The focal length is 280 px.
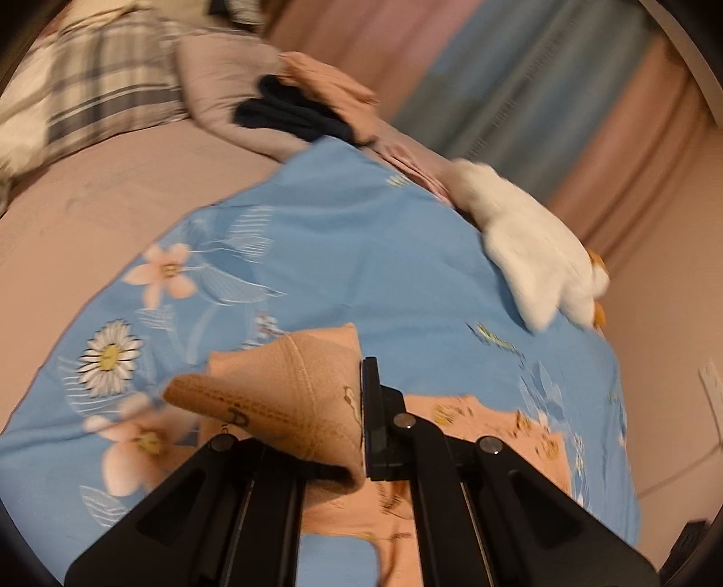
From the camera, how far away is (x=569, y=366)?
19.63 inches

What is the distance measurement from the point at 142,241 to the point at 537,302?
66.5cm

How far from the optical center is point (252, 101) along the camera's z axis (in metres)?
0.437

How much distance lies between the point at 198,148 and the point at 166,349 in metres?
0.425

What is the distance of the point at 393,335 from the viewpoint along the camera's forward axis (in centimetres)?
32.7

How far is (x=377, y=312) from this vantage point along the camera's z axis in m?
0.343

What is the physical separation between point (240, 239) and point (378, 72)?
1119 mm

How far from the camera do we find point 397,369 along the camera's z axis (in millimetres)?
302

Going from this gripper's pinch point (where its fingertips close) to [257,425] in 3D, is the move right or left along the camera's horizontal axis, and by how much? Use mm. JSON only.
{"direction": "left", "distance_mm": 26}

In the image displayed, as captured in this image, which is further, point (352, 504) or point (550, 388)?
point (550, 388)

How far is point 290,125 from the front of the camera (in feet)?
1.552

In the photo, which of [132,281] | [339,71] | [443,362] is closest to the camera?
[132,281]

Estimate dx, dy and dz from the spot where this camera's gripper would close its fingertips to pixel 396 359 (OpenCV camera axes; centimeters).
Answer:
(3.9, 3.8, 18.0)

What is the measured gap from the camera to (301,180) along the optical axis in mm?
442

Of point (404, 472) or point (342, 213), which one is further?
point (342, 213)

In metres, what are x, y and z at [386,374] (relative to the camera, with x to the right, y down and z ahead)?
(0.026, 0.085, 0.291)

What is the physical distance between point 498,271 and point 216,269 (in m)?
0.493

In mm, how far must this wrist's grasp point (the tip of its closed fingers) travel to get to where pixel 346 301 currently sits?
212

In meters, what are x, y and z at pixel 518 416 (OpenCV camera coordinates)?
(0.237, 0.184, 0.343)

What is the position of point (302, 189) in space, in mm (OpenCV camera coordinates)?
(-99, -175, 429)

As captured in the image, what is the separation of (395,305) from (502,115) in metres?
1.115

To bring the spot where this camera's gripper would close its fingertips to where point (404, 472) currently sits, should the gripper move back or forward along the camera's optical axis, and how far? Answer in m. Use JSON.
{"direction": "back", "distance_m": 0.065}

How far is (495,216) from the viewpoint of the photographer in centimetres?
52.9

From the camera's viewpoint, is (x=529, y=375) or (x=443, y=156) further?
(x=443, y=156)

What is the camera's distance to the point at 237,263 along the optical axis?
0.967 ft

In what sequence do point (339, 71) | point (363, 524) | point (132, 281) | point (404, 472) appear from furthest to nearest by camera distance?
point (339, 71) → point (132, 281) → point (363, 524) → point (404, 472)

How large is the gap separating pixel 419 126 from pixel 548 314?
3.200ft
